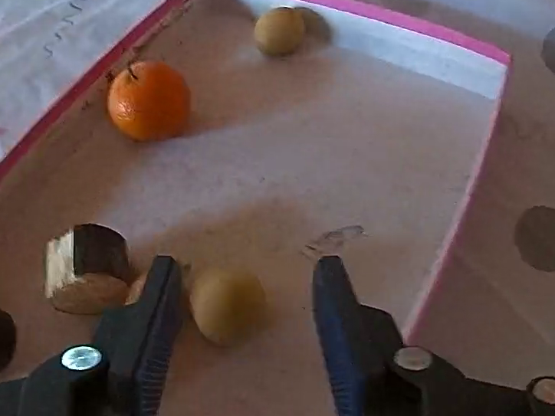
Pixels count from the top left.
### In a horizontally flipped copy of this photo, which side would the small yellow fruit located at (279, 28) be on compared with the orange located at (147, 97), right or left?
left

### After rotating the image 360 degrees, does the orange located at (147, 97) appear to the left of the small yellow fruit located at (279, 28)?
yes

